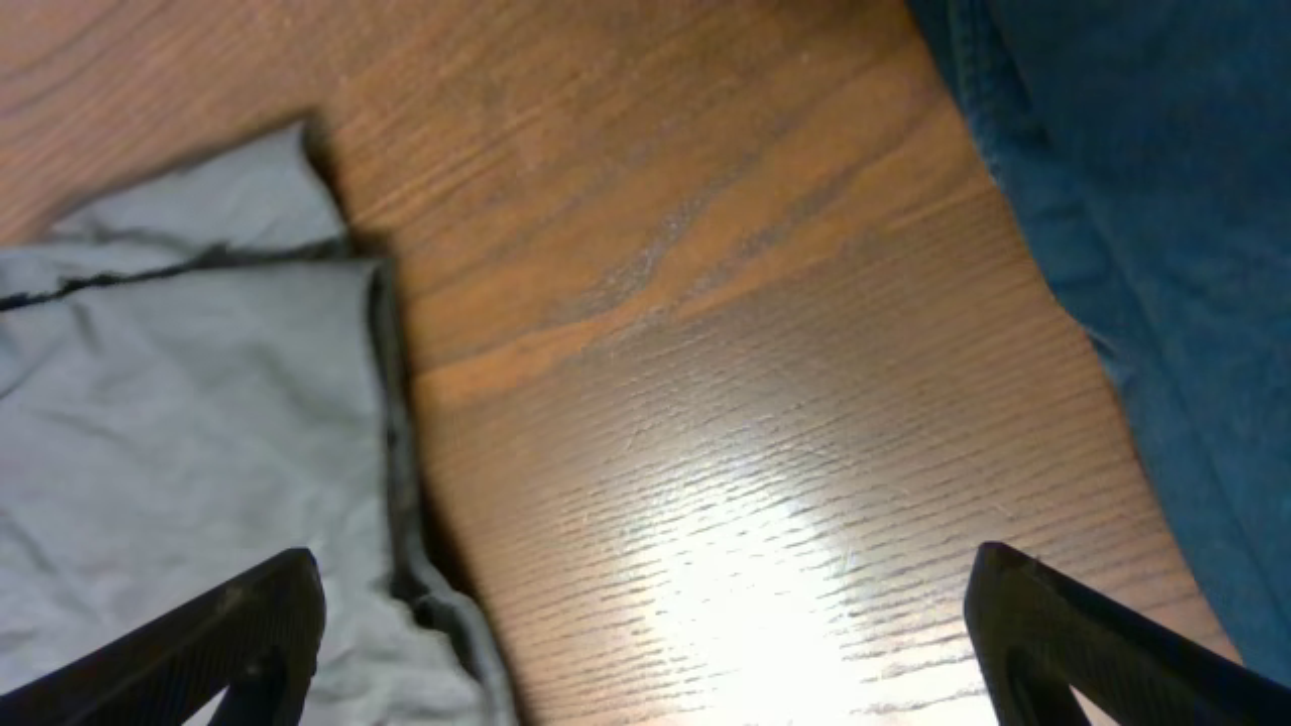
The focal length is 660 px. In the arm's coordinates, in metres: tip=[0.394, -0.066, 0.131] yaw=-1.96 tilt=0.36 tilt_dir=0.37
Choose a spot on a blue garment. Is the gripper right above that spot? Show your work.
Blue garment: at (1122, 97)
Where the gripper would land: (743, 394)
Gap right in the image ≈ 0.098 m
Gap up in the image ≈ 0.090 m
Image right, in the arm's axes = (cos(yaw), sin(yaw)) = (cos(-1.96), sin(-1.96)) = (-0.379, -0.925)
Image up, in the arm's axes = (-sin(yaw), cos(yaw)) = (0.925, -0.379)
Move = gap right × image right + gap up × image up = 0.098 × (-0.379, -0.925) + 0.090 × (0.925, -0.379) = (0.046, -0.125) m
Target = tip + move = (0.394, -0.066) + (0.046, -0.125) = (0.440, -0.191) m
Length of the move = √(0.046² + (-0.125)²) = 0.133 m
Lined up (within 0.02 m)? 0.133 ≥ 0.02, so no
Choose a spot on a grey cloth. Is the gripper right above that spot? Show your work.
Grey cloth: at (208, 426)
Where the gripper would land: (743, 394)
Gap right in the image ≈ -0.240 m
Gap up in the image ≈ -0.031 m
Image right, in the arm's axes = (cos(yaw), sin(yaw)) = (cos(-1.96), sin(-1.96)) = (-0.379, -0.925)
Image up, in the arm's axes = (-sin(yaw), cos(yaw)) = (0.925, -0.379)
Move = gap right × image right + gap up × image up = -0.240 × (-0.379, -0.925) + (-0.031) × (0.925, -0.379) = (0.062, 0.234) m
Target = tip + move = (0.394, -0.066) + (0.062, 0.234) = (0.456, 0.168) m
Length of the move = √(0.062² + 0.234²) = 0.242 m
Lined up (within 0.02 m)? 0.242 ≥ 0.02, so no
